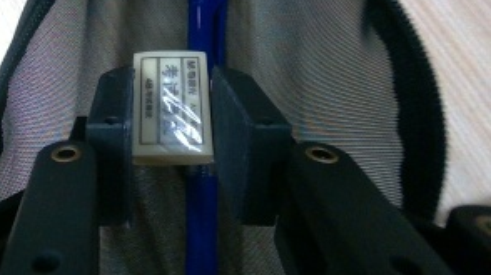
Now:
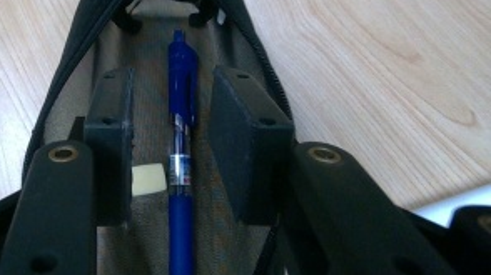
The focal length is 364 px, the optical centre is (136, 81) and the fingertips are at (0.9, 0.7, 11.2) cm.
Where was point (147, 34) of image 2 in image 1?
out of view
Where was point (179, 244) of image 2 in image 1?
[202, 237]
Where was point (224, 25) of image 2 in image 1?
out of view
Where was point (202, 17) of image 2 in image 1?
out of view
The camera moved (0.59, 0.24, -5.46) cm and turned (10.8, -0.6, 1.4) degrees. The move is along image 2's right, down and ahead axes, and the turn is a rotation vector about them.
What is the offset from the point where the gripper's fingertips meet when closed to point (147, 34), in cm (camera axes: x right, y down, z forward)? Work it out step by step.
In image 1: out of view, so can't triangulate
Depth by eye: about 22.6 cm
Right of the camera = (x - centre x) * depth / focal length = (147 - 136) * 22.6 / 364 = 0.7 cm
Down from the camera = (y - centre y) * depth / focal length = (34 - 81) * 22.6 / 364 = -2.9 cm
Offset = (right, down, depth) - fingertips = (0.7, -2.9, 22.6) - (0.9, 0.7, 11.2) = (-0.2, -3.6, 11.4) cm
Would closing now pinch that exact spot? no
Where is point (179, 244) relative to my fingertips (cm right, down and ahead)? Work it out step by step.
In image 1: (202, 237)
Lens distortion: small
With the camera's turn undone = (202, 237) rotated by (-10.8, 0.6, -1.4) degrees = (218, 325)
Disparity in y = 325 - 244 = 81 px
Pixels from centre = 325 - 81 = 244 px
Depth = (focal length * move down - pixels from centre * move ahead) / disparity = (364 * 0.24 - 244 * (-5.46)) / 81 = (87.36 - (-1332.24)) / 81 = 1419.6 / 81 = 17.5 cm
Right of the camera = (x - centre x) * depth / focal length = (179 - 136) * 17.5 / 364 = 2.1 cm
Down from the camera = (y - centre y) * depth / focal length = (244 - 81) * 17.5 / 364 = 7.8 cm
Offset = (right, down, depth) - fingertips = (2.1, 7.8, 17.5) - (0.9, 0.7, 11.2) = (1.2, 7.1, 6.3) cm
Would closing now pinch that exact spot? no
